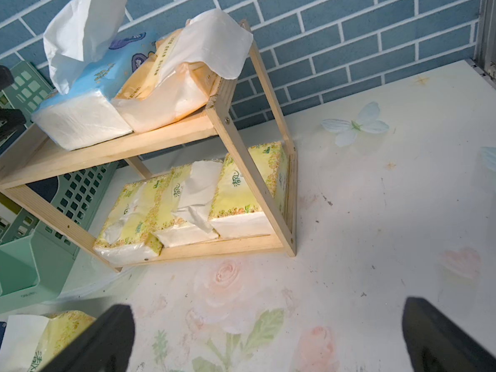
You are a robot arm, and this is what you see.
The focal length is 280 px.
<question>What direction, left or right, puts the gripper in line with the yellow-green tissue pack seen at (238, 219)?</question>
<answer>Left</answer>
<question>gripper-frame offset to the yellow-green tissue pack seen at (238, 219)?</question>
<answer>1.2 inches to the left; 5.9 inches down; 8.9 inches forward</answer>
